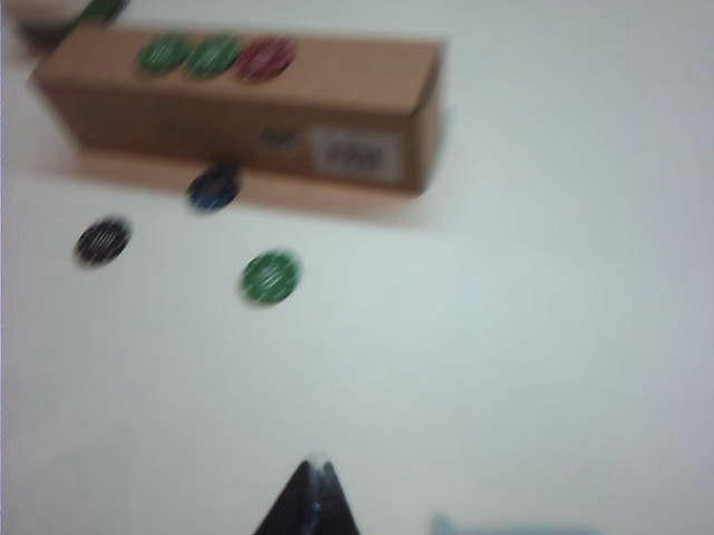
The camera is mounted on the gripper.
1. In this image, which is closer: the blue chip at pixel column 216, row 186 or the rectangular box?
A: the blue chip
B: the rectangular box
B
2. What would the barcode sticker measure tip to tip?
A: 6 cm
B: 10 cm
A
